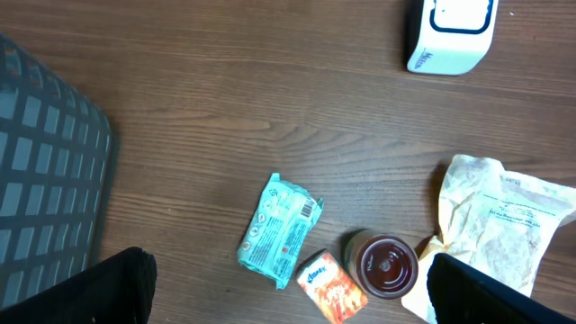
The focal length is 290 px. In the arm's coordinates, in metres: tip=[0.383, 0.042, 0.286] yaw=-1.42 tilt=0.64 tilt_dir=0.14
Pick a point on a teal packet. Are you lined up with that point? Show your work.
Teal packet: pixel (279, 229)
Going straight down, the gripper lands at: (286, 230)
Gap right in the image ≈ -0.008 m
Gap up in the image ≈ 0.000 m
Image right, in the arm's axes = (cos(yaw), sin(yaw)) = (cos(-1.42), sin(-1.42)) = (0.150, -0.989)
Image up, in the arm's axes = (-sin(yaw), cos(yaw)) = (0.989, 0.150)
Move = gap right × image right + gap up × image up = -0.008 × (0.150, -0.989) + 0.000 × (0.989, 0.150) = (-0.001, 0.008) m
Target = tip + move = (0.383, 0.042) + (-0.001, 0.008) = (0.382, 0.050) m
Length of the move = √((-0.001)² + 0.008²) = 0.008 m
Lined up (within 0.02 m)? 0.008 < 0.02, so yes
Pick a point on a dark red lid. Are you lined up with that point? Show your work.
Dark red lid: pixel (385, 263)
Going straight down, the gripper lands at: (286, 230)
Gap right in the image ≈ 0.102 m
Gap up in the image ≈ -0.030 m
Image right, in the arm's axes = (cos(yaw), sin(yaw)) = (cos(-1.42), sin(-1.42)) = (0.150, -0.989)
Image up, in the arm's axes = (-sin(yaw), cos(yaw)) = (0.989, 0.150)
Move = gap right × image right + gap up × image up = 0.102 × (0.150, -0.989) + (-0.030) × (0.989, 0.150) = (-0.014, -0.105) m
Target = tip + move = (0.383, 0.042) + (-0.014, -0.105) = (0.369, -0.063) m
Length of the move = √((-0.014)² + (-0.105)²) = 0.106 m
Lined up (within 0.02 m)? 0.106 ≥ 0.02, so no
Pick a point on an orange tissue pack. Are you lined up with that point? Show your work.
Orange tissue pack: pixel (331, 286)
Going straight down, the gripper lands at: (286, 230)
Gap right in the image ≈ 0.055 m
Gap up in the image ≈ -0.065 m
Image right, in the arm's axes = (cos(yaw), sin(yaw)) = (cos(-1.42), sin(-1.42)) = (0.150, -0.989)
Image up, in the arm's axes = (-sin(yaw), cos(yaw)) = (0.989, 0.150)
Move = gap right × image right + gap up × image up = 0.055 × (0.150, -0.989) + (-0.065) × (0.989, 0.150) = (-0.056, -0.064) m
Target = tip + move = (0.383, 0.042) + (-0.056, -0.064) = (0.327, -0.022) m
Length of the move = √((-0.056)² + (-0.064)²) = 0.085 m
Lined up (within 0.02 m)? 0.085 ≥ 0.02, so no
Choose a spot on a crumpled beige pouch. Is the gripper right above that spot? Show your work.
Crumpled beige pouch: pixel (504, 229)
Going straight down, the gripper lands at: (286, 230)
Gap right in the image ≈ 0.248 m
Gap up in the image ≈ 0.004 m
Image right, in the arm's axes = (cos(yaw), sin(yaw)) = (cos(-1.42), sin(-1.42)) = (0.150, -0.989)
Image up, in the arm's axes = (-sin(yaw), cos(yaw)) = (0.989, 0.150)
Move = gap right × image right + gap up × image up = 0.248 × (0.150, -0.989) + 0.004 × (0.989, 0.150) = (0.041, -0.245) m
Target = tip + move = (0.383, 0.042) + (0.041, -0.245) = (0.424, -0.203) m
Length of the move = √(0.041² + (-0.245)²) = 0.248 m
Lined up (within 0.02 m)? 0.248 ≥ 0.02, so no
